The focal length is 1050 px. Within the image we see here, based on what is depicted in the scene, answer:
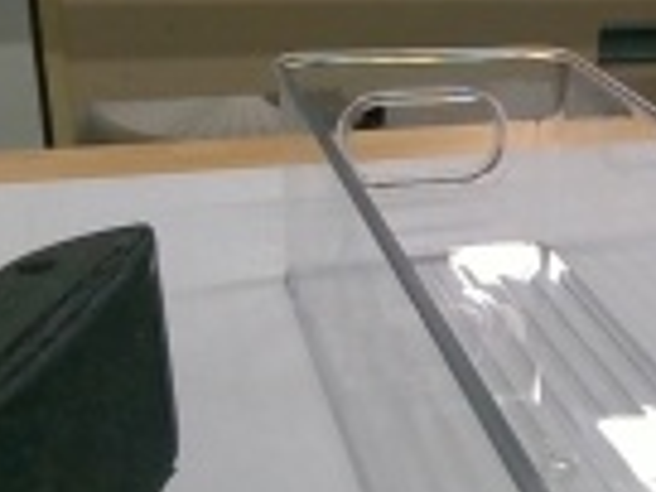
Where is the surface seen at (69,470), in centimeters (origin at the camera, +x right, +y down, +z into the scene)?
(-1.8, 1.6, 7.9)

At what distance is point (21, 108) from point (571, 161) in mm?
1241

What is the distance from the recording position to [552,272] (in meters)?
0.352

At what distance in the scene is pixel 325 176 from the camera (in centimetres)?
25.8

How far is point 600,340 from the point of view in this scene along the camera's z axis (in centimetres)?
31.1

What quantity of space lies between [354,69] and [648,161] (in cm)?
9.8

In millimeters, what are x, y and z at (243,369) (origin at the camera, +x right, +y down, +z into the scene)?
(-22, 34, 306)

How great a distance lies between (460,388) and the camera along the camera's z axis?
158 millimetres

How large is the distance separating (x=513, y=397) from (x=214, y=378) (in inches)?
3.26

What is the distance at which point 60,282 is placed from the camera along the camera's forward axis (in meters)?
0.085

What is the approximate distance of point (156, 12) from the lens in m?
1.490

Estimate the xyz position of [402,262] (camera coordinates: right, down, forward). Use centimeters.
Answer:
(1.4, 0.3, 19.4)

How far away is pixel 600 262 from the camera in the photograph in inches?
12.83

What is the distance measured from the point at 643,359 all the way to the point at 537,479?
0.178 metres

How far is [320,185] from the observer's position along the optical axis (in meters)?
0.266

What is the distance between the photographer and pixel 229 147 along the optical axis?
0.533 meters
